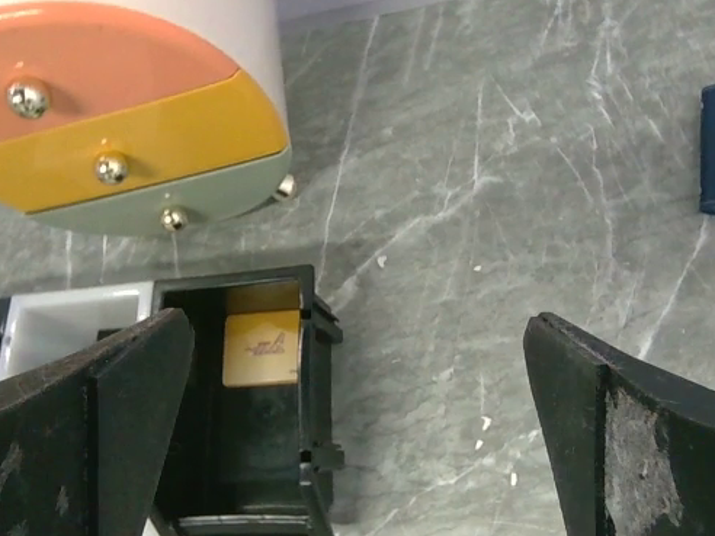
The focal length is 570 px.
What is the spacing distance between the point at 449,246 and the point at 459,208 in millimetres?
34

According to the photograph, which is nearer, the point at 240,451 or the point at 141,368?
the point at 141,368

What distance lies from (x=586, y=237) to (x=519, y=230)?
0.165 ft

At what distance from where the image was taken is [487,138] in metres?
0.476

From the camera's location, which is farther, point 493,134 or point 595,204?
point 493,134

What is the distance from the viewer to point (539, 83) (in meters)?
0.480

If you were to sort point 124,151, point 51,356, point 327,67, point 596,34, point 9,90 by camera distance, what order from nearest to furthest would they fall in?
point 9,90 < point 124,151 < point 51,356 < point 596,34 < point 327,67

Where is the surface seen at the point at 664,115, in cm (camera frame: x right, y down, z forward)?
(24.7, -12.3, 44.5)

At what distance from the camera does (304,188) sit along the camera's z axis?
19.82 inches

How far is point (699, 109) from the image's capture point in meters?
0.439

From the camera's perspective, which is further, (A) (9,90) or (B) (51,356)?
(B) (51,356)

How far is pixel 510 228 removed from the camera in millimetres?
445

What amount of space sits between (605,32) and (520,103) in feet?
0.329

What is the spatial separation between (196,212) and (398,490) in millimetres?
263

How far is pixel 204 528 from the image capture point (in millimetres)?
384

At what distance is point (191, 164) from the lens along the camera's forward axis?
402 millimetres

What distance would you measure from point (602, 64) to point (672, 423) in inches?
18.62

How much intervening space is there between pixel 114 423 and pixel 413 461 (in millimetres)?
328

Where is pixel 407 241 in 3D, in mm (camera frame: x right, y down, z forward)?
(41, -21, 463)

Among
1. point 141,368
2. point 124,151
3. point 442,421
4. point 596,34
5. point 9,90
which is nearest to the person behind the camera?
point 141,368

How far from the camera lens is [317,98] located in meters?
0.532

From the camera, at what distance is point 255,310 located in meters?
0.455

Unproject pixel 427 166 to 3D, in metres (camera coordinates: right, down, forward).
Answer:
(0.060, -0.086, 0.481)
